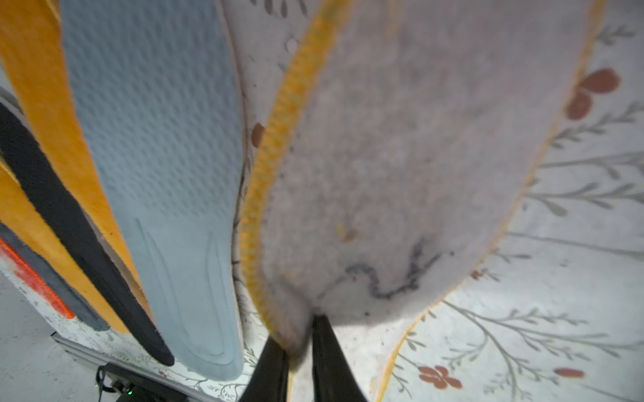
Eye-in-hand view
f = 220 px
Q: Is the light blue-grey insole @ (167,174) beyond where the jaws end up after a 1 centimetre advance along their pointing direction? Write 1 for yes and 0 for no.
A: 1
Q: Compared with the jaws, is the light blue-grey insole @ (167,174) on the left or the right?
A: left
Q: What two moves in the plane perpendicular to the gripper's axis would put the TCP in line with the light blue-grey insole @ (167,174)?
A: left 65 mm, up 50 mm
